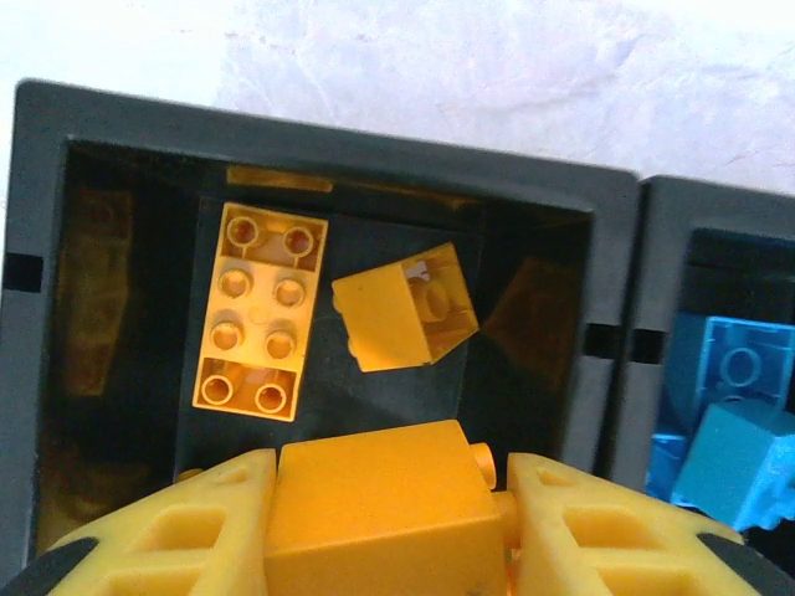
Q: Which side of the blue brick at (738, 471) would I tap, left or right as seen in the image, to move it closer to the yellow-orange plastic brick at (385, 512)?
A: Right.
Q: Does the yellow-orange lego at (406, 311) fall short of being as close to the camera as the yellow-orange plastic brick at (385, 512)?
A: Yes.
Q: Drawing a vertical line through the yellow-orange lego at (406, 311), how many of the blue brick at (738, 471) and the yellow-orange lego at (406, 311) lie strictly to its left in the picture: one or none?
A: None.
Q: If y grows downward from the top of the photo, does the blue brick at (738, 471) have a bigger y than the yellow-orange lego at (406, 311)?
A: Yes.
